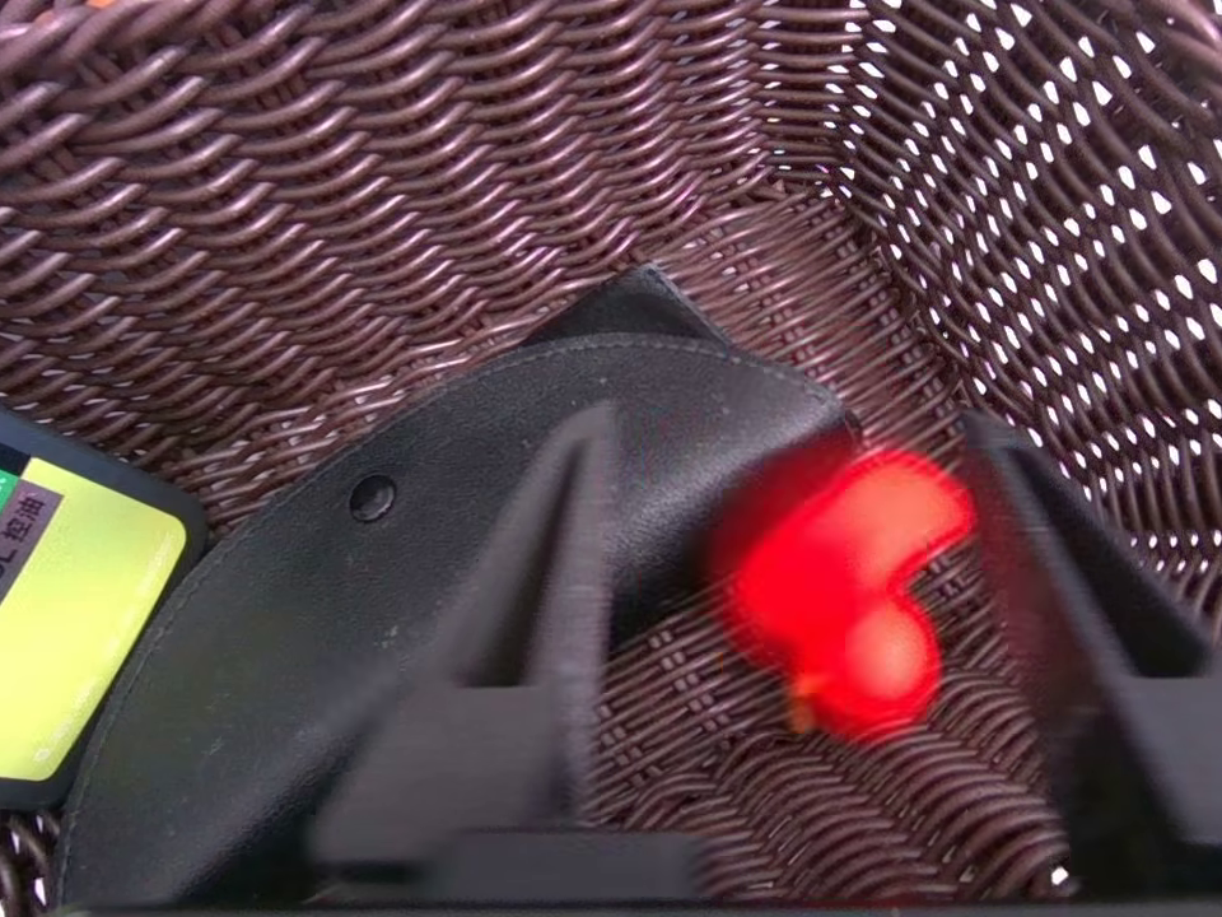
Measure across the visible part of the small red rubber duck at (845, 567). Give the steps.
Real size ≈ 5.9 cm
Opposite edges: (812, 722), (871, 451)
Size in the image = sqrt((871 - 812)^2 + (722 - 451)^2) = 277 px
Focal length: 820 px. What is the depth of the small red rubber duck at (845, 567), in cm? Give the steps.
Depth = focal length * real size / size in the image = 820 * 5.9 / 277 = 17.5 cm
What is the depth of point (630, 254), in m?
0.218
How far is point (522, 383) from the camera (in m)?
0.168
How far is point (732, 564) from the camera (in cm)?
17.5
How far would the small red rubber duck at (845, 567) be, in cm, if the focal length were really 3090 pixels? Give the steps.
Depth = focal length * real size / size in the image = 3090 * 5.9 / 277 = 65.8 cm
